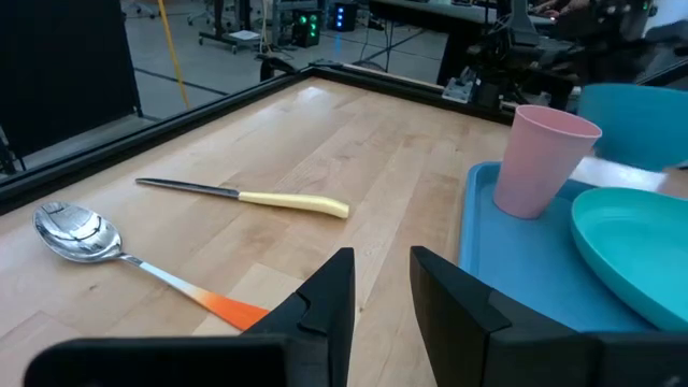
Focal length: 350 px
To grab the spoon at pixel 80,235, should the gripper head left or right in the camera's view?

left

If someone meant to list the knife at pixel 324,204 and the spoon at pixel 80,235 from right to left but mistakenly went left to right, which would they name first, the spoon at pixel 80,235 or the knife at pixel 324,204?

the spoon

